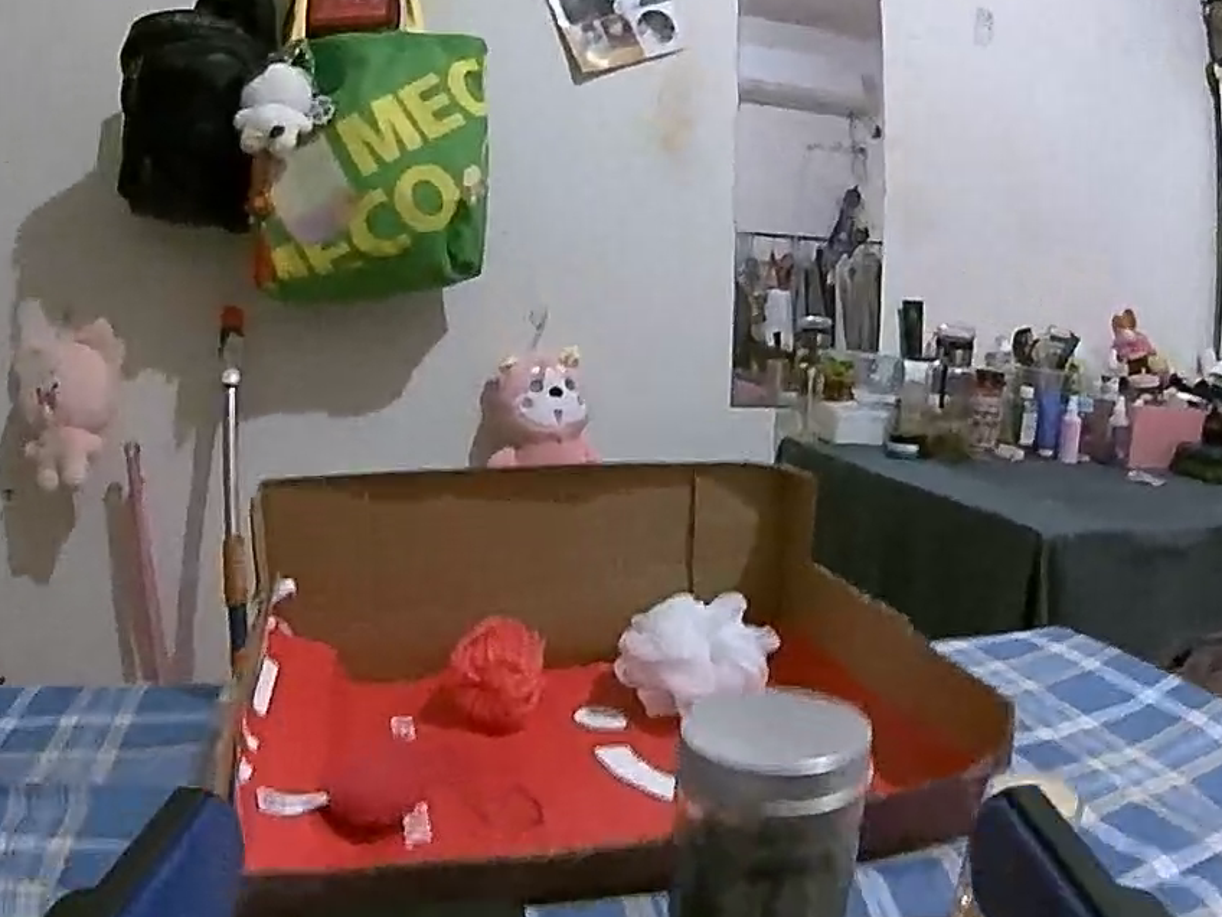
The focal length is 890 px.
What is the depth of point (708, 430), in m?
1.499
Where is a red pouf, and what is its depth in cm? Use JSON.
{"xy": [496, 674], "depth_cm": 49.4}
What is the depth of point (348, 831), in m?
0.385
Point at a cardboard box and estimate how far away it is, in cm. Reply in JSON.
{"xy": [907, 650], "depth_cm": 47.4}
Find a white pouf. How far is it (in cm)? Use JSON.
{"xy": [695, 643], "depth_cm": 52.0}
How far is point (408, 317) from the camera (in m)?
1.327
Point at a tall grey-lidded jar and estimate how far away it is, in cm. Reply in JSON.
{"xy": [765, 897], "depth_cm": 23.6}
